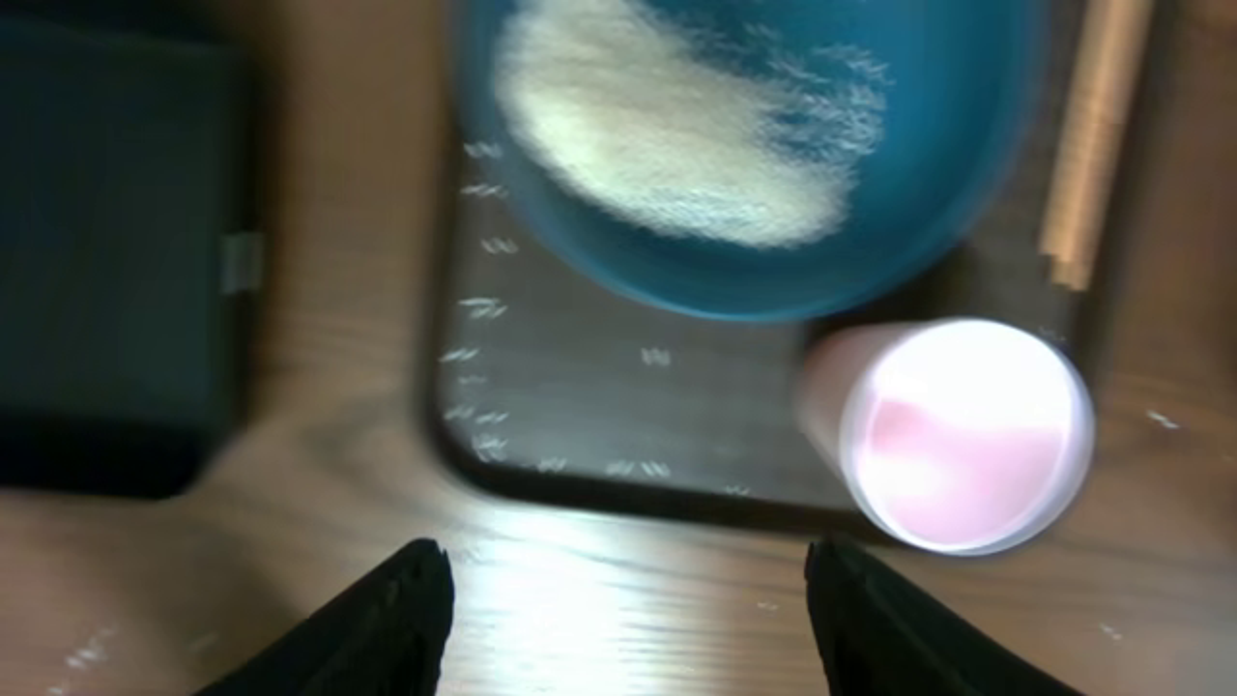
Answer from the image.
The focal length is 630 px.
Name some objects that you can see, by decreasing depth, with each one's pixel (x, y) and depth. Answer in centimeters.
- black tray: [551, 385], 27.3 cm
- wooden stick: [1114, 31], 26.6 cm
- white cup: [949, 435], 25.6 cm
- black box: [130, 244], 25.5 cm
- blue bowl: [963, 74], 24.0 cm

